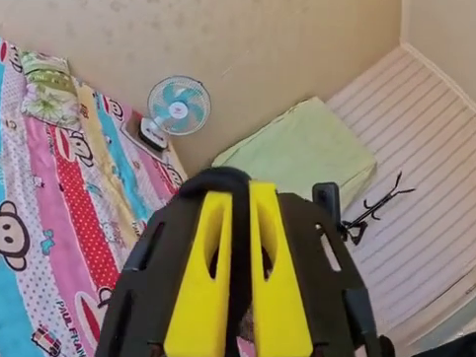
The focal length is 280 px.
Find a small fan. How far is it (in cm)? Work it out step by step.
Pixel: (178, 105)
Opposite edges: (159, 82), (184, 135)
Apparent size = sqrt((184 - 159)^2 + (135 - 82)^2) = 59 px
Real size ≈ 37.9 cm
Depth = focal length * real size / apparent size = 280 * 37.9 / 59 = 179.9 cm
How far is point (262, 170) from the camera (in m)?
2.744
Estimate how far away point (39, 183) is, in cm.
82.5
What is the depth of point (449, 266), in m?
2.286
